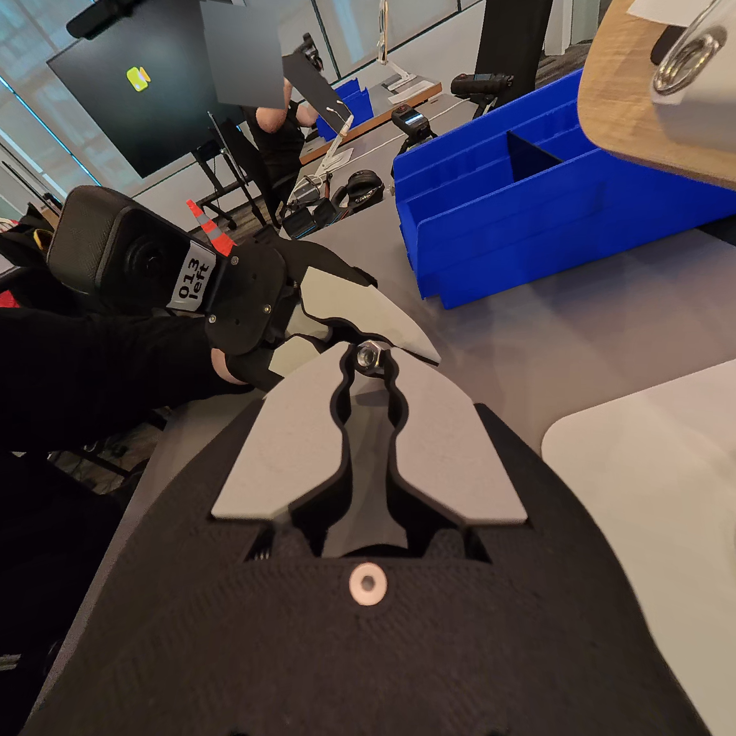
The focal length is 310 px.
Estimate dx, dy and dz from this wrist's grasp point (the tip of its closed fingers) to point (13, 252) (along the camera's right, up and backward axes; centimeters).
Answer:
(-67.5, 21.2, -44.3)

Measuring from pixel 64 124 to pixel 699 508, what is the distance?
614.8cm

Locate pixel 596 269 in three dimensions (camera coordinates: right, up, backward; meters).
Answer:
(0.207, 0.089, -0.280)

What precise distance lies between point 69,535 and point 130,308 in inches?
43.50

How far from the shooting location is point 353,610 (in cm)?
4.7

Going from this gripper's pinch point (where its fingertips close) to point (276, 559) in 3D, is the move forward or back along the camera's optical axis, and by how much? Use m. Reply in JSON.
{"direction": "back", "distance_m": 0.090}

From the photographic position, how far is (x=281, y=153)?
192.1cm

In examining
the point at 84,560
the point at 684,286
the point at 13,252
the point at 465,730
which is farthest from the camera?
the point at 13,252

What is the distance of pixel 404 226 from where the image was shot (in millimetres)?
371

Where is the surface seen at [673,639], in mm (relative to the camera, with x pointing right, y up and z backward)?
(126, -112, -127)

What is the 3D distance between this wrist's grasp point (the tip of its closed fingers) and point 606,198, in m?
0.241

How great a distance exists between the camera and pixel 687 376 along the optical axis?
0.190m

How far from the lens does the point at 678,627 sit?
0.129 m

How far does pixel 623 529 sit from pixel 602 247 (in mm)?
236

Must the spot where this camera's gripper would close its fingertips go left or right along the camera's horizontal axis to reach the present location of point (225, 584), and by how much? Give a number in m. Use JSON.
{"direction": "left", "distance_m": 0.024}

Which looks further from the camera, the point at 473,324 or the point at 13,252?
the point at 13,252

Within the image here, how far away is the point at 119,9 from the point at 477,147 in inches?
153.69

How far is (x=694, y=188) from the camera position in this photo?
238 mm

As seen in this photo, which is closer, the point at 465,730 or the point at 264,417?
the point at 465,730

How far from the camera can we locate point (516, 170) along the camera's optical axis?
37.8 centimetres

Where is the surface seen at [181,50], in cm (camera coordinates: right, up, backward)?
(-160.8, 273.3, -265.7)

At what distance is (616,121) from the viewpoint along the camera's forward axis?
105mm

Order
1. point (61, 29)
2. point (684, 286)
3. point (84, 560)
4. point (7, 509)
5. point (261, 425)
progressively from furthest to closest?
point (61, 29) → point (84, 560) → point (7, 509) → point (684, 286) → point (261, 425)

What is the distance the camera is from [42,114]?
371.5cm

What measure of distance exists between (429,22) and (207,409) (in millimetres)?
5311

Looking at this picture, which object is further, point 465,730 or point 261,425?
point 261,425

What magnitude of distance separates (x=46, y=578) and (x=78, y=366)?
19.8 cm
